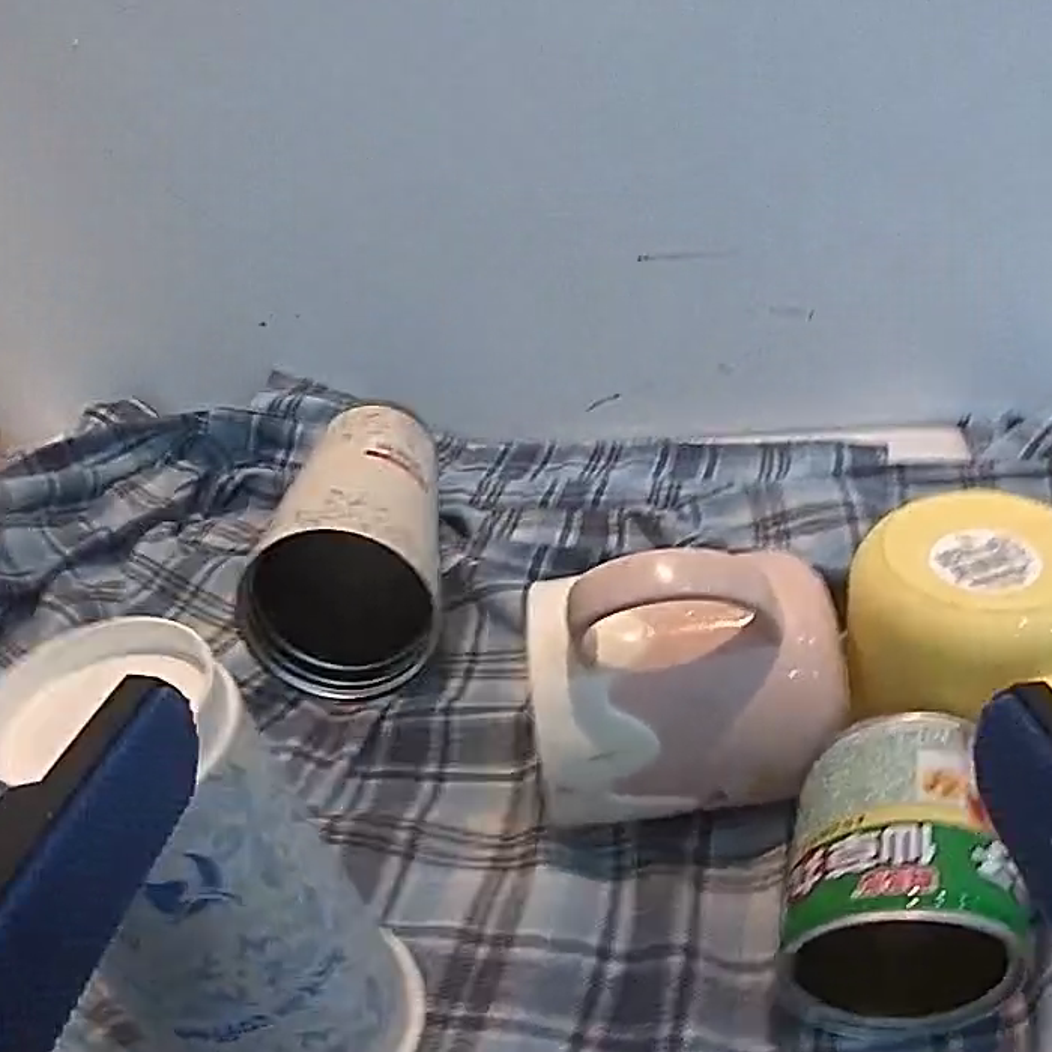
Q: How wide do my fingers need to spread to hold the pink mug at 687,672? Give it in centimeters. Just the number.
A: 8.9
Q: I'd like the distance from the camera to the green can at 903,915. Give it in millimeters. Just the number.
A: 174
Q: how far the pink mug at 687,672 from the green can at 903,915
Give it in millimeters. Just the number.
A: 96
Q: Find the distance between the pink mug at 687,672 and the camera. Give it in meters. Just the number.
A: 0.251
